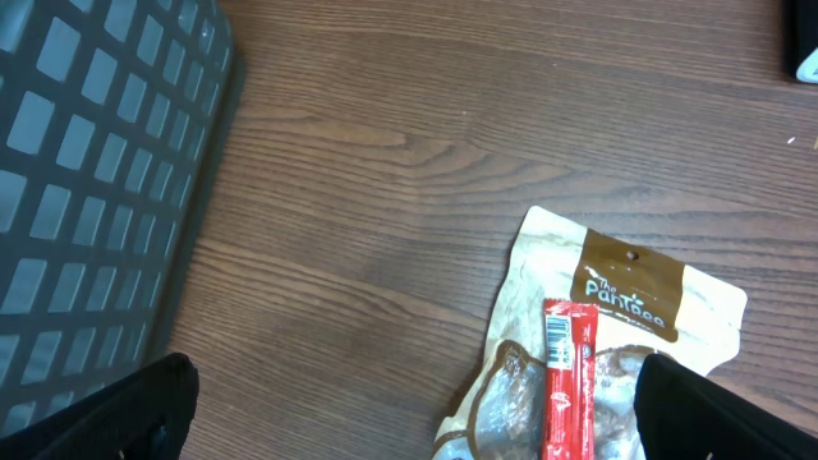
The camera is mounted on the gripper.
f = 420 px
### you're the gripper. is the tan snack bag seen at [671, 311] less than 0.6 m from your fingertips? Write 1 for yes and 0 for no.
1

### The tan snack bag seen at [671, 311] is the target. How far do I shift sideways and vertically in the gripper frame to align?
0.171 m right, 0.094 m down

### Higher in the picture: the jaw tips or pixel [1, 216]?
pixel [1, 216]

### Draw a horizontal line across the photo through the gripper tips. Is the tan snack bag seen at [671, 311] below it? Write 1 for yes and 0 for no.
0

